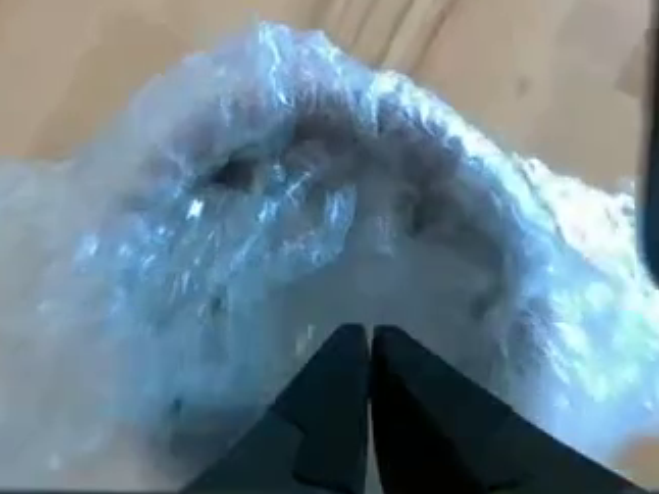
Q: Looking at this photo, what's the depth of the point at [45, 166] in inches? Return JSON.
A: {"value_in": 7.5}
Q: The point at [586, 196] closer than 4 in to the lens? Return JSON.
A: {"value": false}
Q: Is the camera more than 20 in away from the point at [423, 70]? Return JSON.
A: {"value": false}
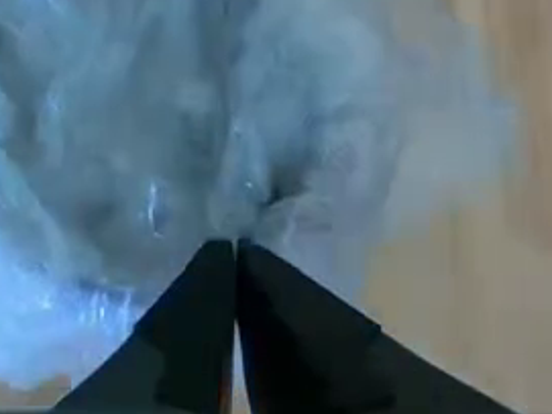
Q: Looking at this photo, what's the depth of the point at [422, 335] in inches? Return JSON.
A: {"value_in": 10.0}
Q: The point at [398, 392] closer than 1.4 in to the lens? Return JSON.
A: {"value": false}
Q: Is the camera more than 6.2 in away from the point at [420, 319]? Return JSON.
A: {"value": true}
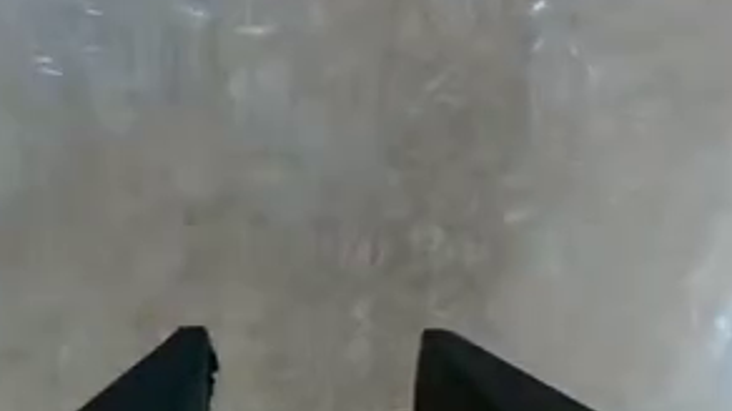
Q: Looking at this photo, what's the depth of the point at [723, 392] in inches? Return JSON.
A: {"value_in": 5.7}
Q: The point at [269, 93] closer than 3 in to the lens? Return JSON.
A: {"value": false}
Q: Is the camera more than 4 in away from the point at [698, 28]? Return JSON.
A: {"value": true}
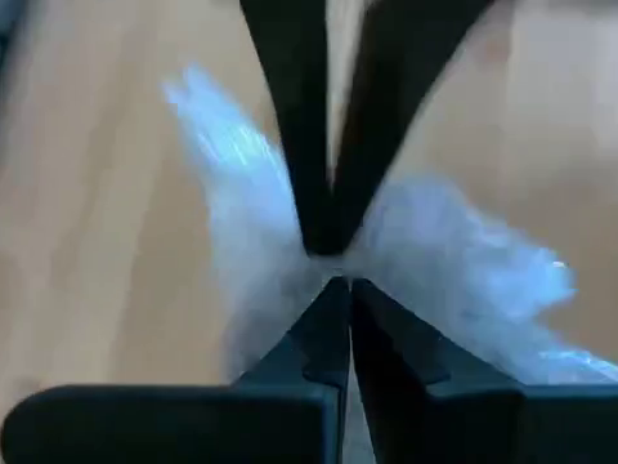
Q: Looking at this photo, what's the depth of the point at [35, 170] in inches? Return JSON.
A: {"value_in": 8.2}
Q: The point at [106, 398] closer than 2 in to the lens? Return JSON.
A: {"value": true}
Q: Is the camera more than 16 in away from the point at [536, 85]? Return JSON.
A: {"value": false}
